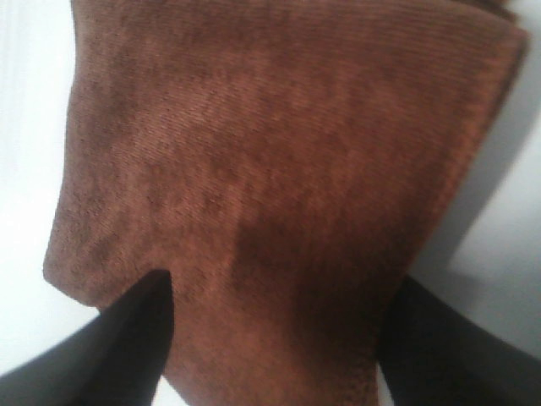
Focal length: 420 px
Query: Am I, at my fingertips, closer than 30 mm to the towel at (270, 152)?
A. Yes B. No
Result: B
